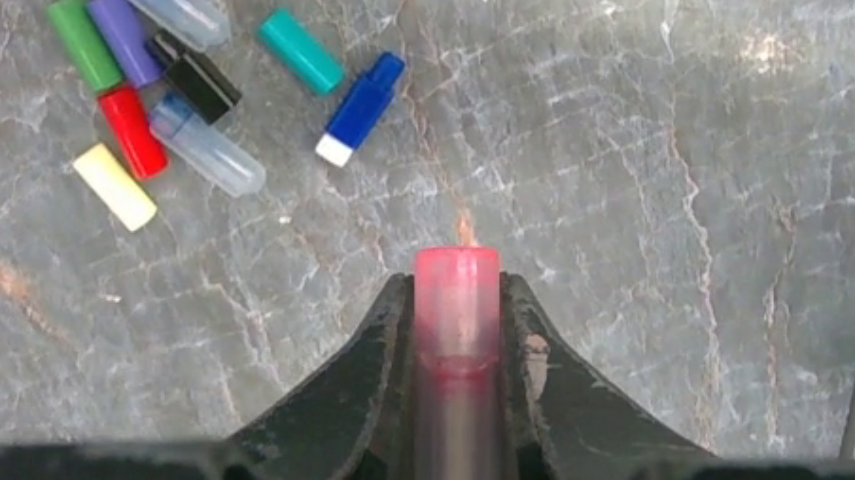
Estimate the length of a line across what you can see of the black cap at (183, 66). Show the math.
Physical size ≈ 3.2 cm
Edge pixels: (154, 37), (227, 111)
Size in pixels = sqrt((227 - 154)^2 + (111 - 37)^2) = 104 px
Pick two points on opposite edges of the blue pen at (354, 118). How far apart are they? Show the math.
Physical size ≈ 4.2 cm
Edge pixels: (327, 159), (397, 55)
Size in pixels = sqrt((397 - 327)^2 + (159 - 55)^2) = 125 px
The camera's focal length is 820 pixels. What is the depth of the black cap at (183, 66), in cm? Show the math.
Depth = focal length * physical size / size in pixels = 820 * 3.2 / 104 = 25.2 cm
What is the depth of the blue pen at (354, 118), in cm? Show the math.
Depth = focal length * physical size / size in pixels = 820 * 4.2 / 125 = 27.6 cm
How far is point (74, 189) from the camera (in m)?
0.28
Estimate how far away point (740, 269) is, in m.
0.32
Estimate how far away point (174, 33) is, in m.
0.26
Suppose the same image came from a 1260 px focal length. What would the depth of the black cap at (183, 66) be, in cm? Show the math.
Depth = focal length * physical size / size in pixels = 1260 * 3.2 / 104 = 38.8 cm
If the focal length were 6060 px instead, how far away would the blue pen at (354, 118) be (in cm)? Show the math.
Depth = focal length * physical size / size in pixels = 6060 * 4.2 / 125 = 203.6 cm
